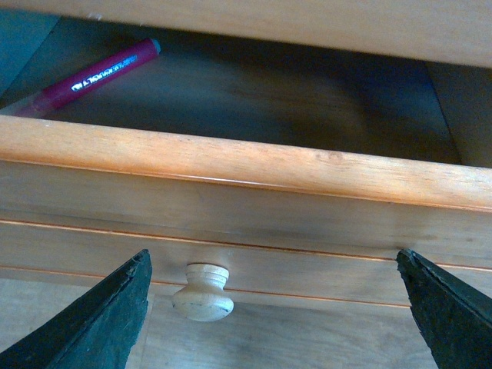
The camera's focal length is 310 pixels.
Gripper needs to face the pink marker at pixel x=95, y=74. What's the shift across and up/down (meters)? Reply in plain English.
It needs 0.118m left and 0.030m up.

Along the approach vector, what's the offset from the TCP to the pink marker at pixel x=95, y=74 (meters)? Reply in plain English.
0.157m.

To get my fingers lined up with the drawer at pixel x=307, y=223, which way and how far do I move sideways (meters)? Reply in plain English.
0.009m right or so.

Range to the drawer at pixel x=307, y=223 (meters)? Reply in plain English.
About 0.082m from the camera.

